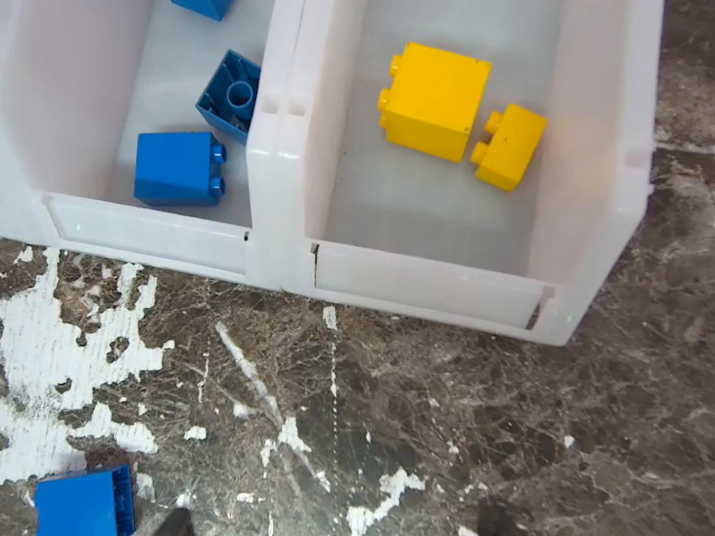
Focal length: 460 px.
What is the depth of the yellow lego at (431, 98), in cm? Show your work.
Physical size ≈ 3.9 cm
Edges: (391, 86), (477, 113)
Size in the image = sqrt((477 - 391)^2 + (113 - 86)^2) = 90 px
Distance = focal length * physical size / size in the image = 460 * 3.9 / 90 = 19.9 cm
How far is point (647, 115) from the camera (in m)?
0.146
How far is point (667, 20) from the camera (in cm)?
22.8
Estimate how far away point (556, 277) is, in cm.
17.8
